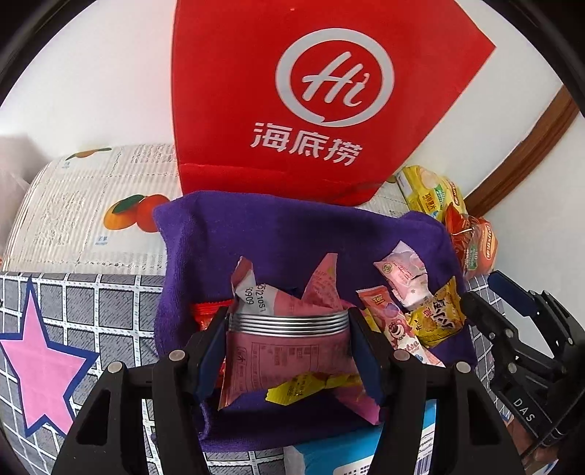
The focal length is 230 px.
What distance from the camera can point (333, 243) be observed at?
0.233 m

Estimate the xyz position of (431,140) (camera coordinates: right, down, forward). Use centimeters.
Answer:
(25.9, -20.5, 30.8)

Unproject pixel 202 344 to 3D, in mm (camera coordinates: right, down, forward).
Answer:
(-34, 35, 78)

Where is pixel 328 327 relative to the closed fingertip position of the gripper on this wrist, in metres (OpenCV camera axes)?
(0.017, -0.003, -0.038)

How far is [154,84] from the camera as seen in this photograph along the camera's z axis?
0.169 meters

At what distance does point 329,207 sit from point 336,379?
0.525 ft

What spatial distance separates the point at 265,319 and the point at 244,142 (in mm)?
145

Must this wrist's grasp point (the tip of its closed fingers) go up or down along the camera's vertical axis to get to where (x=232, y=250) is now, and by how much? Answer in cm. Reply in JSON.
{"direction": "up", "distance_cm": 3.8}

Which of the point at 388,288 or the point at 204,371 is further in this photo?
the point at 388,288

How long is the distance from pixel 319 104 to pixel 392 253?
0.192 meters

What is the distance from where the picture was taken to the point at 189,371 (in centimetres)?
6.5

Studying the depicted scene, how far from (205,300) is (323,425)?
0.137 meters

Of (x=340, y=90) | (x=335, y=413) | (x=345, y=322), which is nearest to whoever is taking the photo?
(x=345, y=322)

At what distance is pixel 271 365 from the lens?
91 mm

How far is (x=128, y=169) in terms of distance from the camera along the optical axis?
215 mm

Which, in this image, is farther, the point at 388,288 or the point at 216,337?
the point at 388,288

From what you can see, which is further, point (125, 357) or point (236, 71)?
point (125, 357)

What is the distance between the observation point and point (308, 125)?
156 mm

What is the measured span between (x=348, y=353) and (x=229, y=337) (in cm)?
5.8

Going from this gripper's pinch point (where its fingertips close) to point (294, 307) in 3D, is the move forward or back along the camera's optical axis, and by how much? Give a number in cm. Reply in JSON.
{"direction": "back", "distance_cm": 3.6}

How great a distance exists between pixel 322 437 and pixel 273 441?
0.035 m

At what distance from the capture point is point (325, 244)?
0.754 ft

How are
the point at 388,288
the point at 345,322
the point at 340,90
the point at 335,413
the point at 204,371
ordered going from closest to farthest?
the point at 204,371, the point at 345,322, the point at 340,90, the point at 335,413, the point at 388,288

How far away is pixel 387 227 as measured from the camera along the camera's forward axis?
24.9cm

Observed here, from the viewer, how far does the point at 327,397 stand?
15.7 centimetres

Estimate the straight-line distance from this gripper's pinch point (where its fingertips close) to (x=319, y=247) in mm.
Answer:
110

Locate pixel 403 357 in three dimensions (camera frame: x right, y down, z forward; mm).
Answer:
(42, 38, 69)
